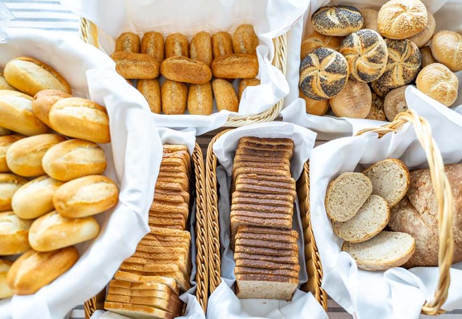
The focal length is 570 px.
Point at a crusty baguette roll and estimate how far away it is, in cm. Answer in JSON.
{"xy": [39, 269], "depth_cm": 84.8}
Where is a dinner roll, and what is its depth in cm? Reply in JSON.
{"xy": [60, 231], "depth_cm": 84.5}
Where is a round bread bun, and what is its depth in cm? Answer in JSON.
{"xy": [336, 20], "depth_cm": 119.1}
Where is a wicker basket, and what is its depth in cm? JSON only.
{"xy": [233, 119], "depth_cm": 117.4}
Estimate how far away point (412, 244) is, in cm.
103.4
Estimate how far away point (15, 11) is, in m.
1.289
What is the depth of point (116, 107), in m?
0.893
